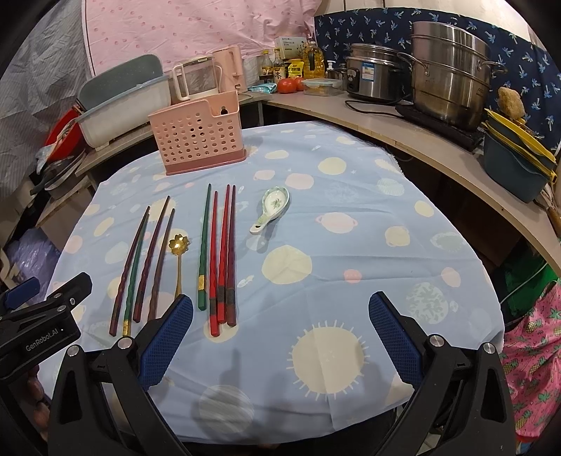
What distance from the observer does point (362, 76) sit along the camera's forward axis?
63.7cm

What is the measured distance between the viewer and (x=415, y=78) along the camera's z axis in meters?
0.432

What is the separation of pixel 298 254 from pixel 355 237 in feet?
0.244

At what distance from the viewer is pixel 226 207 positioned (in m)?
0.311

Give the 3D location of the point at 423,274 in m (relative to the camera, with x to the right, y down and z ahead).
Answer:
(0.160, 0.043, 0.207)

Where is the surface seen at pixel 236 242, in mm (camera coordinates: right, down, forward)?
(-55, 7, 263)

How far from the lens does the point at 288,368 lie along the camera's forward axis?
0.156 m

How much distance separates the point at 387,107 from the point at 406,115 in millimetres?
203

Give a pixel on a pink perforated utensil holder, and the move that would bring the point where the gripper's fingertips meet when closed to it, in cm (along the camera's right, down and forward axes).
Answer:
[198,135], offset (-16.5, -23.4, 24.4)

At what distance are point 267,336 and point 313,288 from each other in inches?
2.61

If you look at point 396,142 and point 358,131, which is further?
point 358,131

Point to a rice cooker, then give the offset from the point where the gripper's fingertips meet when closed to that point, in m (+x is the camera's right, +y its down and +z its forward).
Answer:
[372,75], offset (0.344, -0.651, 0.484)

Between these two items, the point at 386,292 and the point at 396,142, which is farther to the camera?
the point at 396,142

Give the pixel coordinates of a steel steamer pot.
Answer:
[449, 74]

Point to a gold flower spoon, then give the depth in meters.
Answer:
(178, 251), 0.254 meters

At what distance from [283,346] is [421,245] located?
206 mm

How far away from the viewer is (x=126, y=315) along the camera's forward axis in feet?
0.618

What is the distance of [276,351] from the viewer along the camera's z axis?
167 mm

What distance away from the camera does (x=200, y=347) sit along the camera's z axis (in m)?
0.171

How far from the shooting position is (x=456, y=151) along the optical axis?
0.396 meters

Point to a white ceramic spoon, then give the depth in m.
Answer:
[272,207], 0.304 m

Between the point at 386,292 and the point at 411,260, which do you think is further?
the point at 411,260
